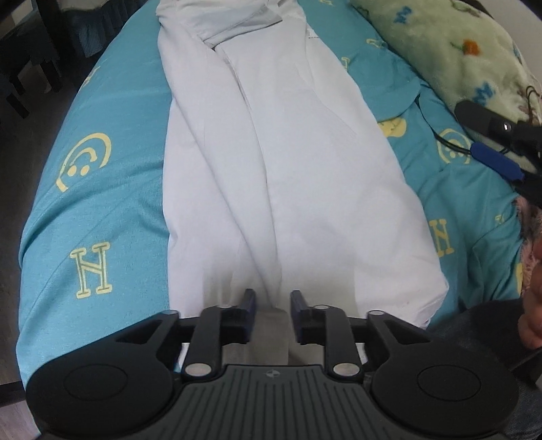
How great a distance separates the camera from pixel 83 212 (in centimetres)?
19.8

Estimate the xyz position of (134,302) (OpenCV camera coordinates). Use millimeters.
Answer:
(-115, 56, 184)

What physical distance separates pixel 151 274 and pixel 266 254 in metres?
0.099

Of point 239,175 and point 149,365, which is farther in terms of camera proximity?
point 239,175

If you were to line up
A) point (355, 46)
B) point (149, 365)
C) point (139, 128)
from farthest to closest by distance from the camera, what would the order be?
1. point (355, 46)
2. point (139, 128)
3. point (149, 365)

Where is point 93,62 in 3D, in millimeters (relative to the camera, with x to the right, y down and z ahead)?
(-687, -661, 609)

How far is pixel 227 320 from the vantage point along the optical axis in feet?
0.320

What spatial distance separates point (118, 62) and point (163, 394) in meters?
0.439

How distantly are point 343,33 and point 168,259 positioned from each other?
0.507 meters

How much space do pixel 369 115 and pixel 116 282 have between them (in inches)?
12.46

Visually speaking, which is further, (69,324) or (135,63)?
(135,63)

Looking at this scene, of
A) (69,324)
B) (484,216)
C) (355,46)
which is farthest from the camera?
(355,46)

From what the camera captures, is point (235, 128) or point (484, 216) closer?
point (235, 128)

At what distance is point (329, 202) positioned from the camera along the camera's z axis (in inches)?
8.32

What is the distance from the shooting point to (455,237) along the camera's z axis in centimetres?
26.2

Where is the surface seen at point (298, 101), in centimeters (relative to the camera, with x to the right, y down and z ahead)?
(2.8, -14.7, 25.1)

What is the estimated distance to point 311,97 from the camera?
0.841 feet

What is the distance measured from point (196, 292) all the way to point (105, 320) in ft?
0.299

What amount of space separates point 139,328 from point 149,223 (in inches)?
5.70

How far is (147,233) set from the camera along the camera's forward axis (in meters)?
0.203

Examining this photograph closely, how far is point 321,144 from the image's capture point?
0.231 metres

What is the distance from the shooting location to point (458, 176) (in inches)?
12.43

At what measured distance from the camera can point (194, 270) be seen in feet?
0.616
